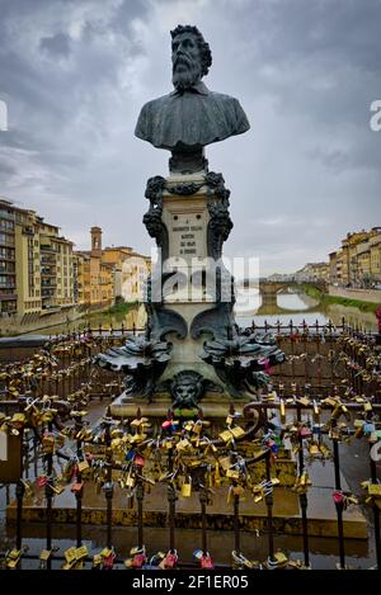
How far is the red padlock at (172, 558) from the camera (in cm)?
291.8
